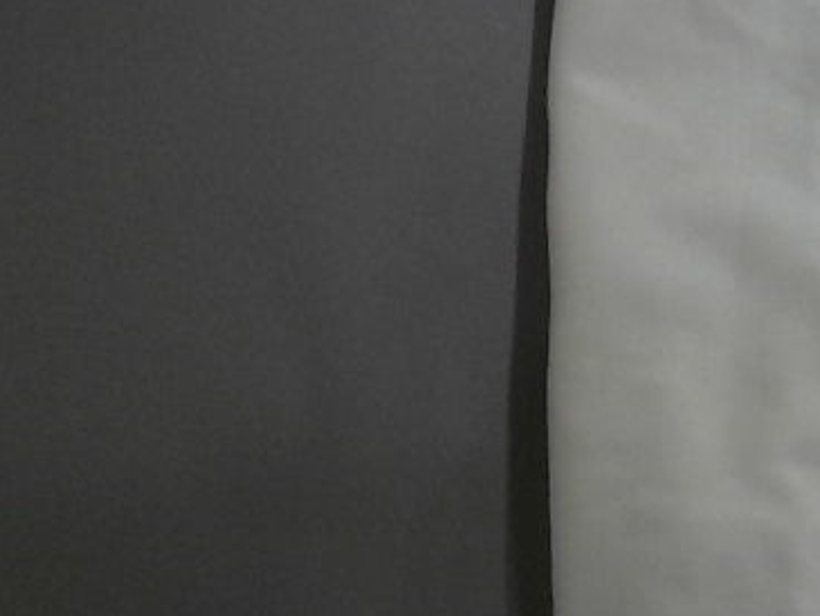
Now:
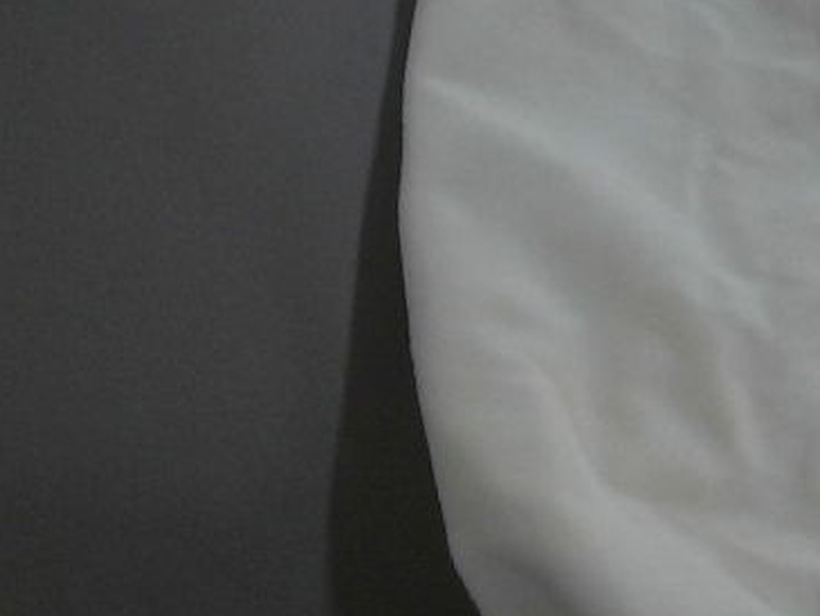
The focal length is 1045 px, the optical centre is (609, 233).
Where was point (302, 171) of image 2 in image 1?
[462, 165]
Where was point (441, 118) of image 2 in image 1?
[586, 111]
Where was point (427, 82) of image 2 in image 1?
[569, 79]
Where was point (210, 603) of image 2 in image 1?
[403, 568]
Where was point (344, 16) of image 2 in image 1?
[492, 20]
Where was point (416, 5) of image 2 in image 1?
[556, 7]
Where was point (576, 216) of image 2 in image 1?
[714, 199]
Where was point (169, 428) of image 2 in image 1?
[359, 406]
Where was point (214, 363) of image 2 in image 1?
[395, 345]
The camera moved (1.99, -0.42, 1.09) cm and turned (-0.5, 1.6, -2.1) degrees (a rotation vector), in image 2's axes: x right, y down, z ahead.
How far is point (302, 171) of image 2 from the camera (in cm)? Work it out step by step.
Same point in image 1: (462, 165)
Lens distortion: small
With the camera's turn undone = (462, 165) rotated by (0.5, -1.6, 2.1) degrees = (435, 150)
Parallax in x = 435 - 302 = 133 px
Pixels from centre = 435 - 609 = -174 px
Depth = (focal length * move right - pixels from centre * move ahead) / parallax = (1045 * 1.99 - (-174) * 1.09) / 133 = (2079.55 - (-189.66)) / 133 = 2269.21 / 133 = 17.1 cm
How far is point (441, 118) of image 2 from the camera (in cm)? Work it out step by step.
Same point in image 1: (586, 111)
Lens distortion: small
With the camera's turn undone = (586, 111) rotated by (0.5, -1.6, 2.1) degrees = (561, 100)
Parallax in x = 561 - 441 = 120 px
Pixels from centre = 561 - 609 = -48 px
Depth = (focal length * move right - pixels from centre * move ahead) / parallax = (1045 * 1.99 - (-48) * 1.09) / 120 = (2079.55 - (-52.32)) / 120 = 2131.87 / 120 = 17.8 cm
